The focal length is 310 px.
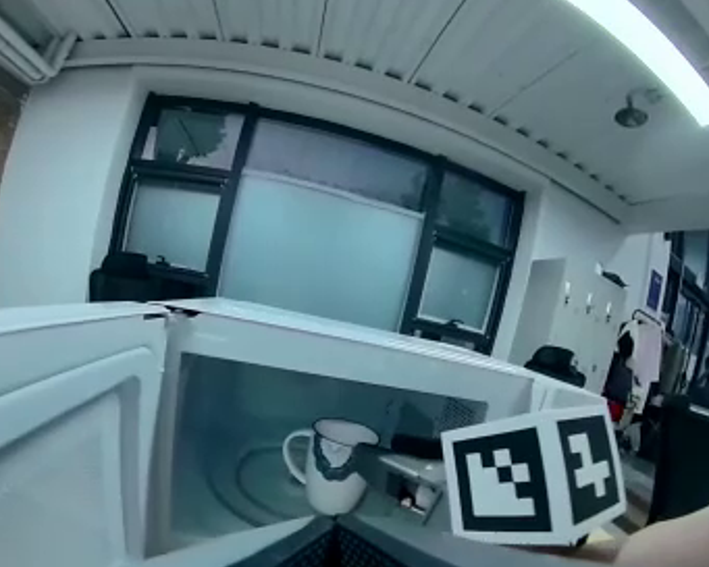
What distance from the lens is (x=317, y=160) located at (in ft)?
8.34

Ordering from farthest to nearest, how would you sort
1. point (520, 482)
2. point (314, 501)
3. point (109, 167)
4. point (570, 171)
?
1. point (570, 171)
2. point (109, 167)
3. point (314, 501)
4. point (520, 482)

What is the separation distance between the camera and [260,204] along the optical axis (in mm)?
2406

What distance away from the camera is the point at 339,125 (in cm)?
259.2

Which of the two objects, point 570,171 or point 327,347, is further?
point 570,171

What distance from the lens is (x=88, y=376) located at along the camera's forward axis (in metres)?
0.10

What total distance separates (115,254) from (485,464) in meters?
2.29

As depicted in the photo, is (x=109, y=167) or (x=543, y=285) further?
(x=543, y=285)

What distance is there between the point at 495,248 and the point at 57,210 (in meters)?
3.56

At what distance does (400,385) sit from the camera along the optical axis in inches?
10.01

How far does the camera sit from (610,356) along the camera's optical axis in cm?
238.5

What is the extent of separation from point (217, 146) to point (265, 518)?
8.864 ft

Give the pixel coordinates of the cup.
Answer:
(331, 472)

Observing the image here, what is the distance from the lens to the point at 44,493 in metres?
0.08

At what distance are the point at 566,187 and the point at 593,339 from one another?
4.556ft

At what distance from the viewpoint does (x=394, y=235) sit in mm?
2637

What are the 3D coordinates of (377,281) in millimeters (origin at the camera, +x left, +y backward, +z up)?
(-185, -2581, 20)

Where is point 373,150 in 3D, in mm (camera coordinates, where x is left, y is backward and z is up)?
(-163, -2649, 1108)
